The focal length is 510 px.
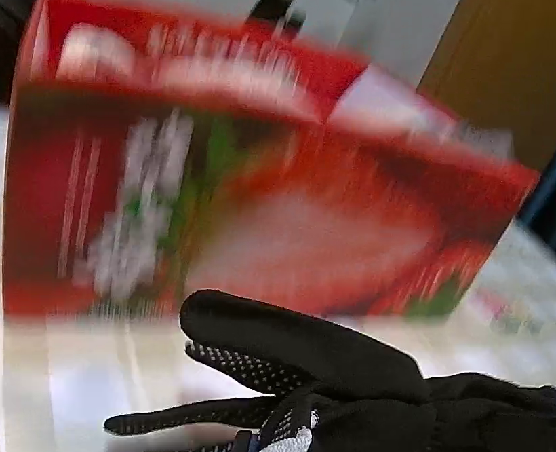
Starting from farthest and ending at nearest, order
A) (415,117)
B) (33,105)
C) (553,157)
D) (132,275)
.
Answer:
(553,157) → (415,117) → (132,275) → (33,105)

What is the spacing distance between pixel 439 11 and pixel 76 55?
31.45 inches

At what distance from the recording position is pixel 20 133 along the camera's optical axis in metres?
0.174

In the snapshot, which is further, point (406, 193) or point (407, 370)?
point (406, 193)

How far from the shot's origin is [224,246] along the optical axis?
24.2 centimetres

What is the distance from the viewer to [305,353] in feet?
0.546

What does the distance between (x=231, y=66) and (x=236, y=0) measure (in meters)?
0.935

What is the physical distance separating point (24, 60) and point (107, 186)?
0.064 metres

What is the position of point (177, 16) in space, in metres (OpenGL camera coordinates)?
(-0.078, 0.172, -0.382)

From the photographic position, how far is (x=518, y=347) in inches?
14.54

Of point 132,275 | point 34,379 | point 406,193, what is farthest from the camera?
point 406,193

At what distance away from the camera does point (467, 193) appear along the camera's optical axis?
0.933ft

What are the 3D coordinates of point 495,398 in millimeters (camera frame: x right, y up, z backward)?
(91, -68, -187)

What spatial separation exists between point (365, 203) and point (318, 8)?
1.177 metres

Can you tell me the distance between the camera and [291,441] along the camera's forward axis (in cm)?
12.1

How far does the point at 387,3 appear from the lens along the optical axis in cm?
111.5

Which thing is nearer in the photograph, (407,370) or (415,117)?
(407,370)

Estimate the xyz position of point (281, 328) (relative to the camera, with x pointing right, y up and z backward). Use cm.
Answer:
(0.1, -3.4, -16.9)

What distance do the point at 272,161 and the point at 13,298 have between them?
13.5 cm

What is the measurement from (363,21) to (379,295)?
3.584ft

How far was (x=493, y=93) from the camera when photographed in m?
0.802

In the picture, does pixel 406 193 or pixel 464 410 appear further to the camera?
pixel 406 193

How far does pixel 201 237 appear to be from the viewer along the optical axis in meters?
0.234
